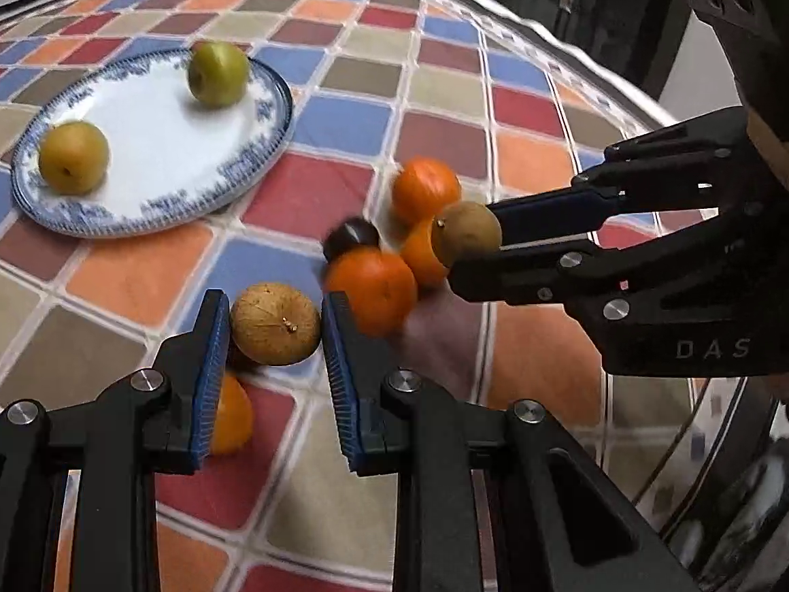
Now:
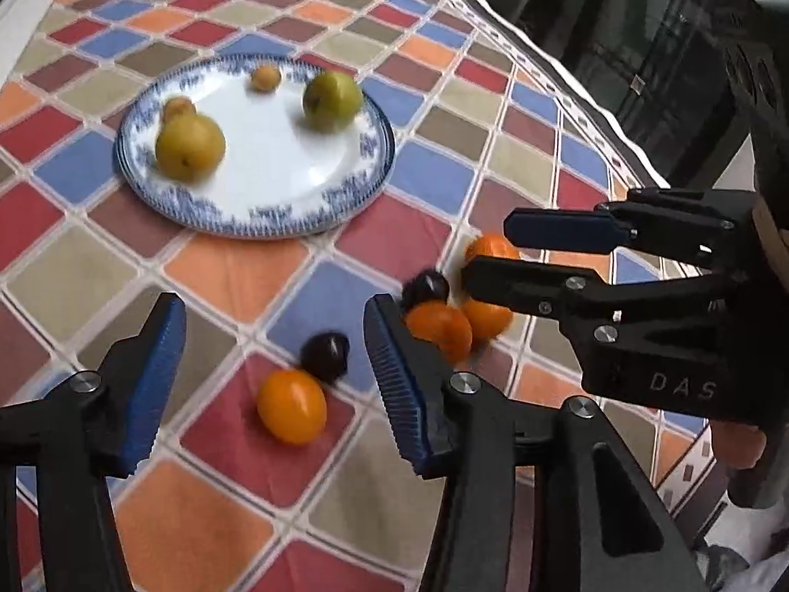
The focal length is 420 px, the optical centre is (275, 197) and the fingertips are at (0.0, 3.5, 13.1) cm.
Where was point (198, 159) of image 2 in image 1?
[81, 167]
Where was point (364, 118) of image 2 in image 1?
[258, 84]
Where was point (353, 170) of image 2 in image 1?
[250, 137]
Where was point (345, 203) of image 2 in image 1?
[243, 172]
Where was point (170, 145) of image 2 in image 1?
[50, 160]
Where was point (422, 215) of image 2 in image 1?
[336, 165]
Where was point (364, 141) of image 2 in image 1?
[260, 106]
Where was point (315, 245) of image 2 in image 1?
[219, 224]
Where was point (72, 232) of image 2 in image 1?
out of view
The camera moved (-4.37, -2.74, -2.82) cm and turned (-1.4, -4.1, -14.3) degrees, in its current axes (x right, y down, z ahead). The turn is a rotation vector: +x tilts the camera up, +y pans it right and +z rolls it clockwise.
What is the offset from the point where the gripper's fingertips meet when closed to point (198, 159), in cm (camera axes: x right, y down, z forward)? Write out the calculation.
Match in image 1: (81, 167)
Lens distortion: too large to triangulate
Depth by eye ≈ 27.3 cm
Right of the camera = (x - centre x) × depth / focal length = (198 - 275) × 27.3 / 420 = -5.0 cm
Down from the camera = (y - centre y) × depth / focal length = (159 - 197) × 27.3 / 420 = -2.5 cm
From the fingertips = (right, down, depth) - fingertips = (-5.0, -2.5, 27.3) - (0.0, 3.5, 13.1) = (-5.0, -6.0, 14.2) cm
Is that point where the fingertips would close? no
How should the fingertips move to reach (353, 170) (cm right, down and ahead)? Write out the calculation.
Match in image 1: (250, 137)
Lens distortion: small
Corrected for the turn = (250, 137) rotated by (1.4, 4.1, 14.3) degrees = (297, 126)
Shift in x = 297 - 353 = -56 px
Pixels from centre = 297 - 275 = 22 px
Depth = (focal length × move right - pixels from centre × move ahead) / shift = (420 × (-4.37) - 22 × (-2.82)) / (-56) = (-1835.4 - (-62.04)) / (-56) = -1773.36 / (-56) = 31.7 cm
Right of the camera = (x - centre x) × depth / focal length = (353 - 275) × 31.7 / 420 = 5.9 cm
Down from the camera = (y - centre y) × depth / focal length = (170 - 197) × 31.7 / 420 = -2.0 cm
From the fingertips = (right, down, depth) - fingertips = (5.9, -2.0, 31.7) - (0.0, 3.5, 13.1) = (5.9, -5.5, 18.6) cm
Is that point where the fingertips would close? no
